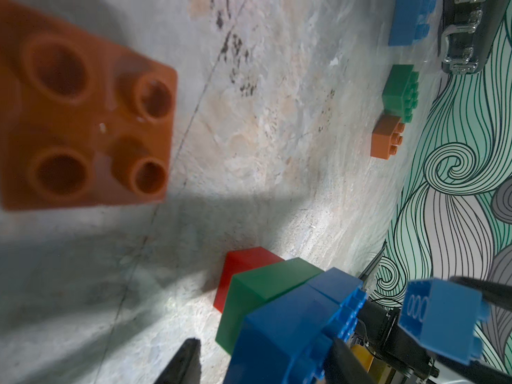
From the tips of the fingers, how far is it to the green brick near [400, 90]? Tell me briefly.

roughly 262 mm

